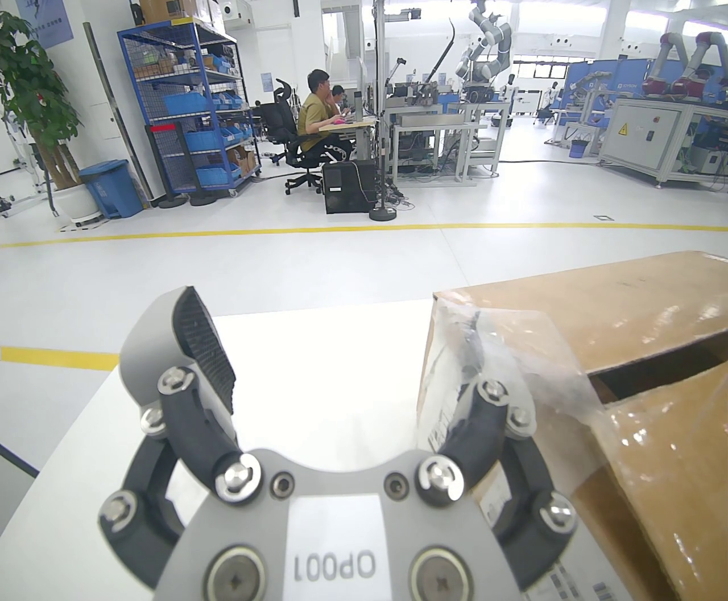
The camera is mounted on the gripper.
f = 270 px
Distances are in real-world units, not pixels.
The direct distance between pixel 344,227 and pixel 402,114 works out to one hundred ninety-seven centimetres.
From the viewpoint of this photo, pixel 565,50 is four hundred seventy-two centimetres away.
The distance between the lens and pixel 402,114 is three hundred twenty-five centimetres.
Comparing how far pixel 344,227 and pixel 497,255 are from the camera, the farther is pixel 344,227.
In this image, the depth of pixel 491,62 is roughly two hundred ninety centimetres.
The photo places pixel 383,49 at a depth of two hundred eighty-nine centimetres.
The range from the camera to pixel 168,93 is two hundred eighty-four centimetres.
